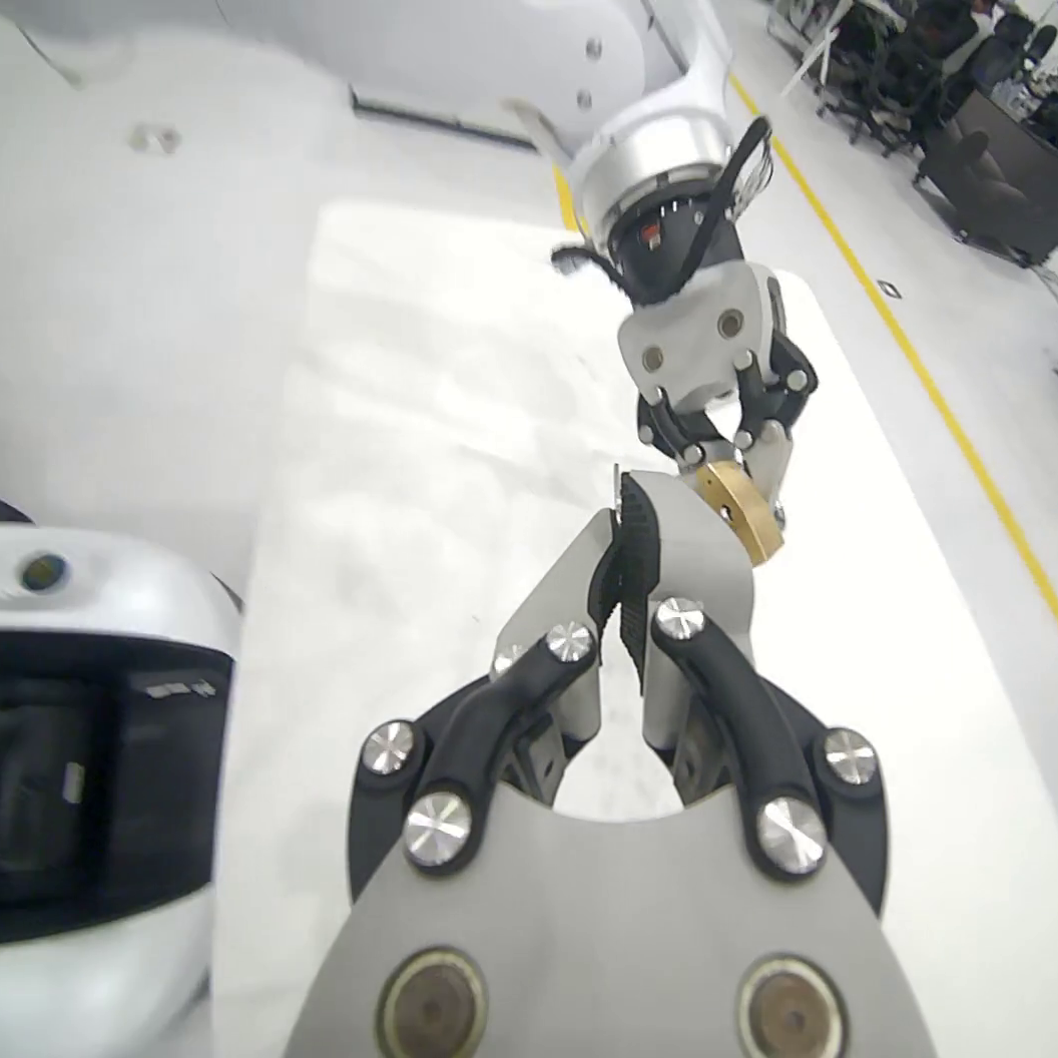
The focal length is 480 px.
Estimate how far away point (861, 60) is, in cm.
356.7
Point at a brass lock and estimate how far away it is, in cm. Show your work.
Pixel: (741, 514)
Endpoints: (705, 462), (776, 551)
Apparent size = √((776 − 705)² + (551 − 462)²) = 114 px
True size ≈ 4.8 cm
Depth = focal length × true size ÷ apparent size = 480 × 4.8 ÷ 114 = 20.2 cm
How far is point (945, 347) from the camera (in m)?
2.304
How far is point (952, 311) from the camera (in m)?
2.540
